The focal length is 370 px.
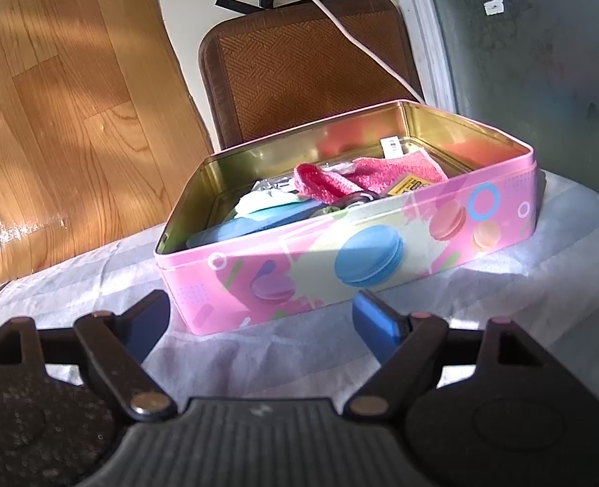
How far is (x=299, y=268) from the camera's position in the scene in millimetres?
247

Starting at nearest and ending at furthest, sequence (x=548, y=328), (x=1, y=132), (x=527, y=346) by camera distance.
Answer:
(x=527, y=346) < (x=548, y=328) < (x=1, y=132)

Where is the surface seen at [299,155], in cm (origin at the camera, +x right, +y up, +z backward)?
(0.1, 12.7, -52.6)

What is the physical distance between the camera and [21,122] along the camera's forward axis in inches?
17.72

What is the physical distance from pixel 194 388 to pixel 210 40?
19.05 inches

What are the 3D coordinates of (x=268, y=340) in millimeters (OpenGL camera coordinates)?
(-20, -67, -250)

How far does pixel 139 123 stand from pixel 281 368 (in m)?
0.468

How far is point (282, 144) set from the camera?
515 millimetres

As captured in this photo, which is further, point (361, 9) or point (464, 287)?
point (361, 9)

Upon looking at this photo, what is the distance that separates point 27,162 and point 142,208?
222mm

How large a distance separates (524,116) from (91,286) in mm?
624

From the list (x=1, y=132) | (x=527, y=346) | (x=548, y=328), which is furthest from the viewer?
(x=1, y=132)

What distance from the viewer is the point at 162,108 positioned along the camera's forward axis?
0.526 metres

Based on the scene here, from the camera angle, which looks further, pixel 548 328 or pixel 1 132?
pixel 1 132

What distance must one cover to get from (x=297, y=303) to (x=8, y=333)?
207mm

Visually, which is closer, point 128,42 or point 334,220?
point 334,220

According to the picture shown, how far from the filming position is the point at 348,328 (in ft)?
0.791

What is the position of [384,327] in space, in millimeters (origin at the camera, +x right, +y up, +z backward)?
(27, -26, -112)

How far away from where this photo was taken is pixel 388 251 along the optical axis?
248mm

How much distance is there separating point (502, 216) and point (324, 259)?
13.9 cm

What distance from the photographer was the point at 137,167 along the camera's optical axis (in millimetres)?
551

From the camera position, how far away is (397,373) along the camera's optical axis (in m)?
0.069

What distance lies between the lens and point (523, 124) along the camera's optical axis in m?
0.452
